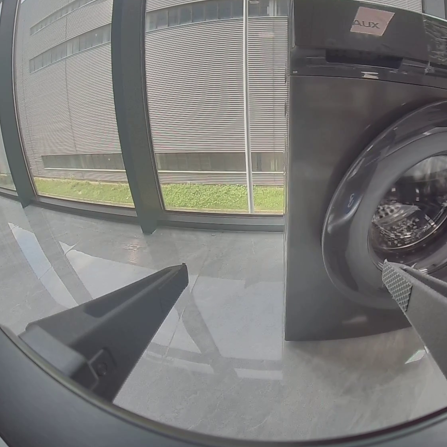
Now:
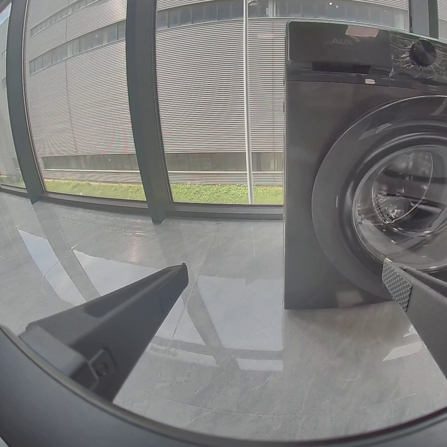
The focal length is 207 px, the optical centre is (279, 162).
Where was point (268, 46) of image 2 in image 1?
[269, 46]
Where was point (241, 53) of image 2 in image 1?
[240, 52]
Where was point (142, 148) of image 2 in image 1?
[129, 151]
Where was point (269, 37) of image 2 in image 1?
[270, 36]
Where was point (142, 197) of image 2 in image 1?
[132, 204]
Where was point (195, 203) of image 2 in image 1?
[189, 210]
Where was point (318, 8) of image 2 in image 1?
hidden
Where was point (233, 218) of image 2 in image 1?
[229, 229]
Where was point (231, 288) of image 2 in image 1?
[225, 312]
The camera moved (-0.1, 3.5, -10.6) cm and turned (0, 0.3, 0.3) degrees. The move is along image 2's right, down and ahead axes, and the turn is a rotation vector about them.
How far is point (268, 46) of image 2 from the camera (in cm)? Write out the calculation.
Same point in image 1: (269, 46)
Lens distortion: too large to triangulate
Depth by eye ≈ 95.5 cm
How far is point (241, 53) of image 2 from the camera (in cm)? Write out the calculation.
Same point in image 1: (240, 52)
Lens distortion: too large to triangulate
Depth by eye ≈ 96.7 cm
